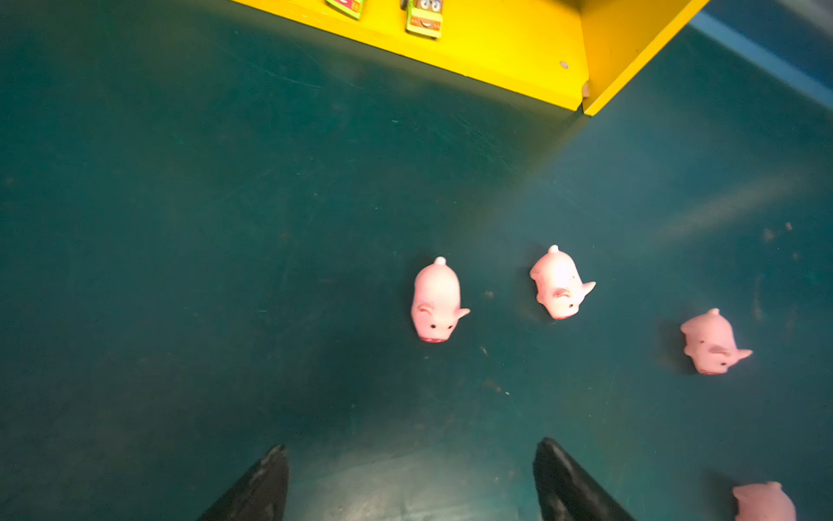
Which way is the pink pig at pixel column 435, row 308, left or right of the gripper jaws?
Confirmed: right.
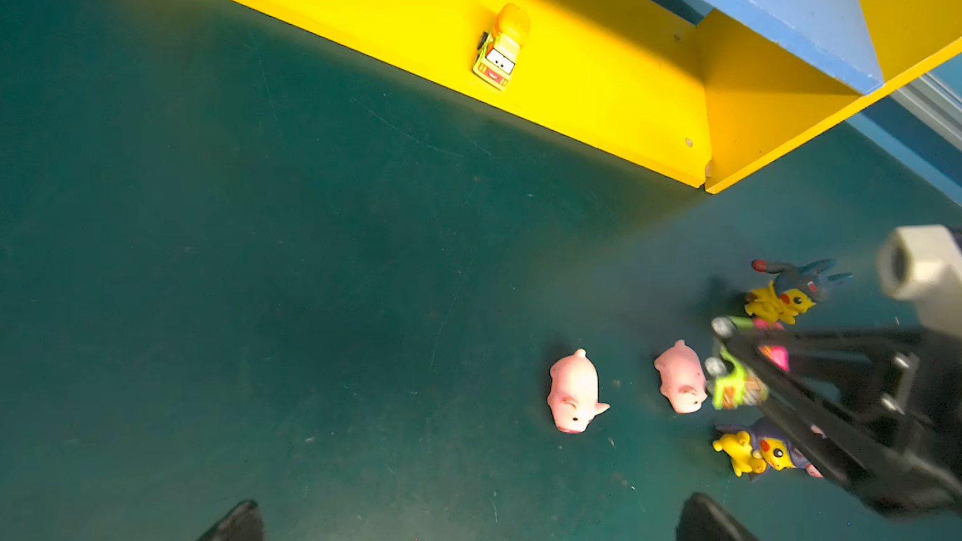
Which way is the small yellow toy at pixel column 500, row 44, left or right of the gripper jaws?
Confirmed: right.
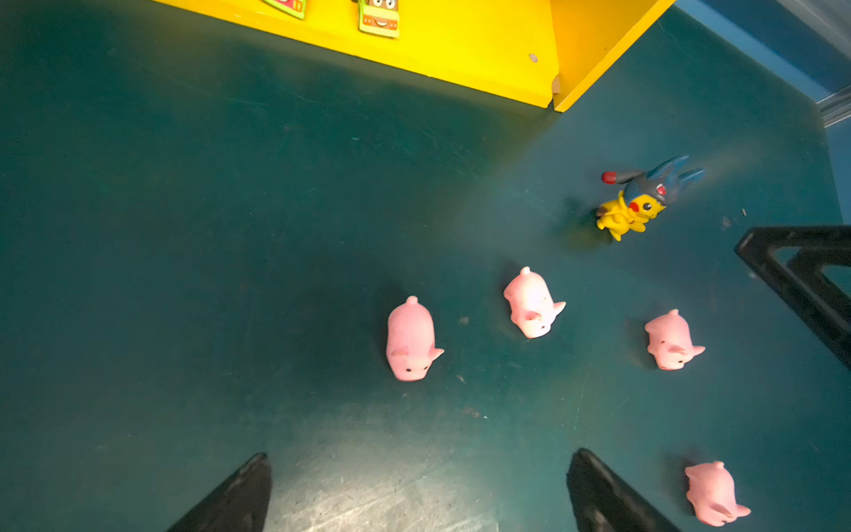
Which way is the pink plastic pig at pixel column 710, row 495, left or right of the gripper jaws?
Confirmed: right.
